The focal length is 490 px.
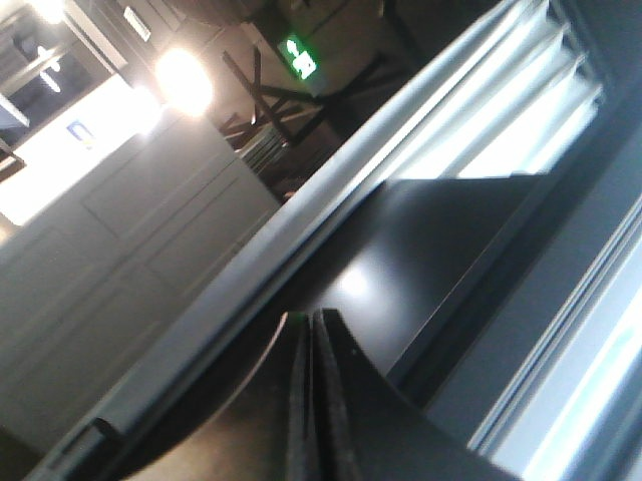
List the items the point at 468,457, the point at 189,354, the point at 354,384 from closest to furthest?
the point at 468,457 → the point at 354,384 → the point at 189,354

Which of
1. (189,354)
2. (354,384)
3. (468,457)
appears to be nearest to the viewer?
(468,457)

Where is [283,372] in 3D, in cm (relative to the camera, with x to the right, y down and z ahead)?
(-0.4, 2.7, 8.7)

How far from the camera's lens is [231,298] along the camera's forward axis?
1.104 metres

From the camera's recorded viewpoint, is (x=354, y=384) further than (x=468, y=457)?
Yes

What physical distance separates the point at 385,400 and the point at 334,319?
32 millimetres

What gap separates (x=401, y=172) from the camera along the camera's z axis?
1240mm

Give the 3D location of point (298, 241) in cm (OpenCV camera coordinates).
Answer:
(-1.9, 4.9, 111.8)

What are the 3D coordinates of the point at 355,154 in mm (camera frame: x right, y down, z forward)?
(118, -156, 1195)

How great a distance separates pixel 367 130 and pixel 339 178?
0.548ft

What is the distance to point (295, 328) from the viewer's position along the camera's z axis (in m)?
0.106

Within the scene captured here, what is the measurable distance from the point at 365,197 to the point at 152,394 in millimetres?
643

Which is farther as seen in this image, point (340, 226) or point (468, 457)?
point (340, 226)

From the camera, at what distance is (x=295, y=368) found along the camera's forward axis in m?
0.089

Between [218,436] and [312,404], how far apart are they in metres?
0.039

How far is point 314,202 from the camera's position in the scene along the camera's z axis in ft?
3.780

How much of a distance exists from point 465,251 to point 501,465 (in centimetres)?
40.6

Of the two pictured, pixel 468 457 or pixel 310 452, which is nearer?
pixel 468 457

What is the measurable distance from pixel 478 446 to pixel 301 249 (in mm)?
784

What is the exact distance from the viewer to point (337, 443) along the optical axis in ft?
0.225

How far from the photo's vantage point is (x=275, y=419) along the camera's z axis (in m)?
0.073

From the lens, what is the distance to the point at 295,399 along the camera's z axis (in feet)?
0.260

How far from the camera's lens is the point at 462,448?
64 millimetres
